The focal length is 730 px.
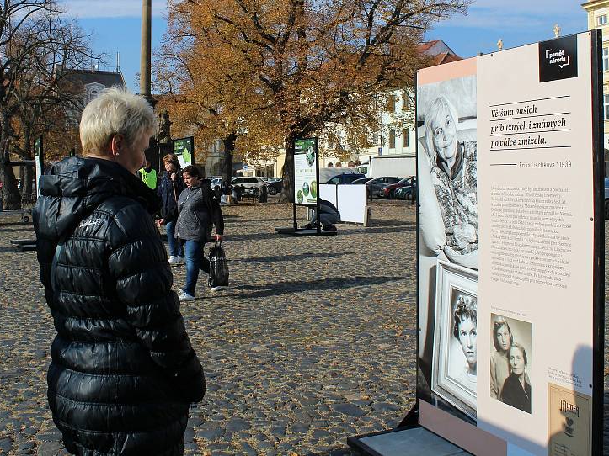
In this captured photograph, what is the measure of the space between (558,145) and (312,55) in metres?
30.1

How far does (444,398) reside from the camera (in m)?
4.22

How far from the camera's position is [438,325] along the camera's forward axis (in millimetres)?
4243

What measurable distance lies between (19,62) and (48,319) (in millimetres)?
23382

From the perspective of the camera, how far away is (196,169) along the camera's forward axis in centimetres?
992

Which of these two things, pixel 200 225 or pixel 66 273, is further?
pixel 200 225

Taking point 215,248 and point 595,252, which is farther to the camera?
point 215,248

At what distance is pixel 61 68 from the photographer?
32.8 m

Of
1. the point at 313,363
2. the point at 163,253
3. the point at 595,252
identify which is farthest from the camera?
the point at 313,363

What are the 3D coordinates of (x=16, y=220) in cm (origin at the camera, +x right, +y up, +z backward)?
(-1038, 26, -2647)

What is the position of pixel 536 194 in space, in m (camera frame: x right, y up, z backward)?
(1.05, 0.15, -3.31)

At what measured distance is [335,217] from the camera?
75.7ft

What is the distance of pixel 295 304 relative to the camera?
9284 mm

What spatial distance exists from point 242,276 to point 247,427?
7.03m

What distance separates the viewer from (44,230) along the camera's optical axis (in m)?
2.65

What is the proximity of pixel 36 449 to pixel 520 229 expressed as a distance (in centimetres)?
312

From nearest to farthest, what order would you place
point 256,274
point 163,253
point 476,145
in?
point 163,253 < point 476,145 < point 256,274

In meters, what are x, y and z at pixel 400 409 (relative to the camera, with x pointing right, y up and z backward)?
(0.68, -1.28, -5.14)

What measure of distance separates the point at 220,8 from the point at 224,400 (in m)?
30.4

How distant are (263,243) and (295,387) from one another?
1152 cm

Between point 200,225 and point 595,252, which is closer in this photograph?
point 595,252

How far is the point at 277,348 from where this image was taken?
22.8 feet

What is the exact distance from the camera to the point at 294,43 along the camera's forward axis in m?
32.6
